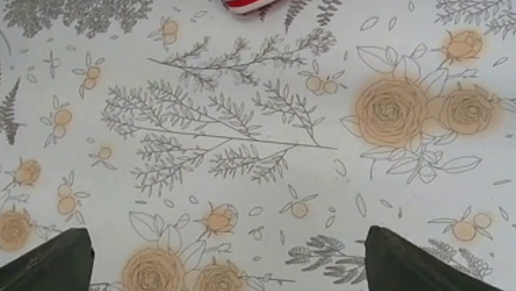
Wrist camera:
> Along the approach direction, how far must the gripper still advance to reach the table cover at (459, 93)?
[a] 0.147 metres
[b] 0.265 metres
[a] 0.147 metres
> How far sideways must you move the gripper to be aligned with the table cover?
[a] right 0.129 metres
[b] left 0.129 metres
[a] right 0.129 metres
